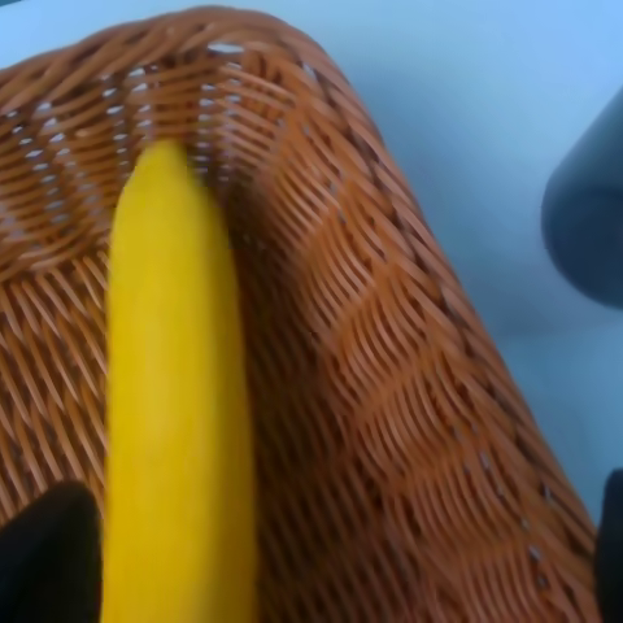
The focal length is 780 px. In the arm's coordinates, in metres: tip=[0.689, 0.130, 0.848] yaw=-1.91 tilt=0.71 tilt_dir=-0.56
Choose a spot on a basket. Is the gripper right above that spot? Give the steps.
Basket: at (417, 502)
Spot straight below the gripper: (259, 526)
Gap right in the image ≈ 0.041 m
Gap up in the image ≈ 0.006 m
Image right, in the arm's axes = (cos(yaw), sin(yaw)) = (cos(-1.91), sin(-1.91)) = (-0.333, -0.943)
Image up, in the arm's axes = (-sin(yaw), cos(yaw)) = (0.943, -0.333)
Move = gap right · image right + gap up · image up = 0.041 · (-0.333, -0.943) + 0.006 · (0.943, -0.333) = (-0.008, -0.041) m
Goal = tip + move = (0.689, 0.130) + (-0.008, -0.041) = (0.681, 0.089) m
Length of the move = √((-0.008)² + (-0.041)²) = 0.042 m
Lined up (within 0.02 m)? 0.042 ≥ 0.02, so no
